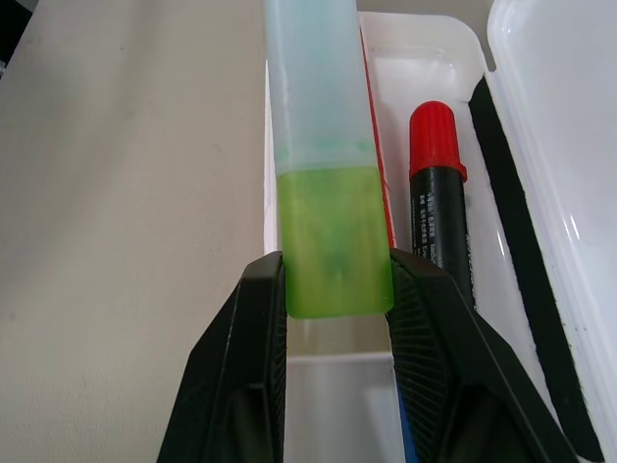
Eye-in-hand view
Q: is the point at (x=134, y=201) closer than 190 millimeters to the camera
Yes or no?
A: Yes
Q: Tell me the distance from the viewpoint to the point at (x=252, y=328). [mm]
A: It's 67 millimeters away.
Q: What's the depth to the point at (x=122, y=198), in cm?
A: Roughly 14.4 centimeters.
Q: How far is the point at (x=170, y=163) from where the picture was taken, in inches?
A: The depth is 6.0 inches.
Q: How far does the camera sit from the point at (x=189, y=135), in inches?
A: Around 6.2 inches.
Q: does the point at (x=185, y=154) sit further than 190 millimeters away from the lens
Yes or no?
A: No
